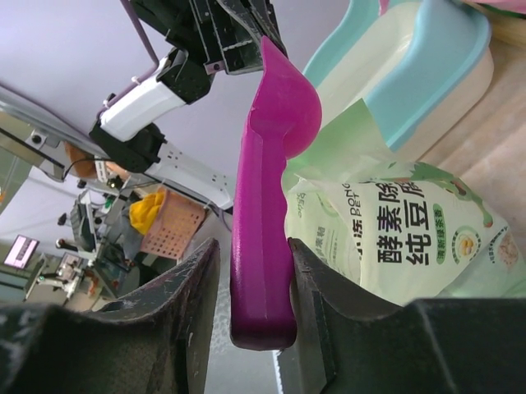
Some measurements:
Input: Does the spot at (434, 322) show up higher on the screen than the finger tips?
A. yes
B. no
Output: B.
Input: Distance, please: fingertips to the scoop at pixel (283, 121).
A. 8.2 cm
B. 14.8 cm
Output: A.
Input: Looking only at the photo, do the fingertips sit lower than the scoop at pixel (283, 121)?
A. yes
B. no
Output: A.
